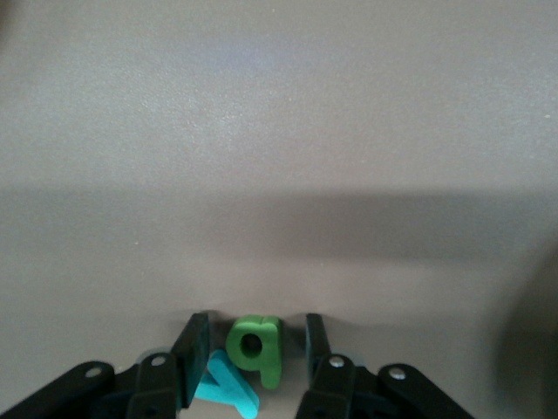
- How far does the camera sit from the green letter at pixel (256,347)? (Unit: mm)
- 158 mm.
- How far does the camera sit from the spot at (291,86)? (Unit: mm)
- 142 mm.
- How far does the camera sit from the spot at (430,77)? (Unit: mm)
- 136 mm.
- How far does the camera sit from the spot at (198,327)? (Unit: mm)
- 144 mm.
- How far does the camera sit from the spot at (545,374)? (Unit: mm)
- 147 mm.
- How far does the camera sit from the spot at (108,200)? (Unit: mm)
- 156 mm.
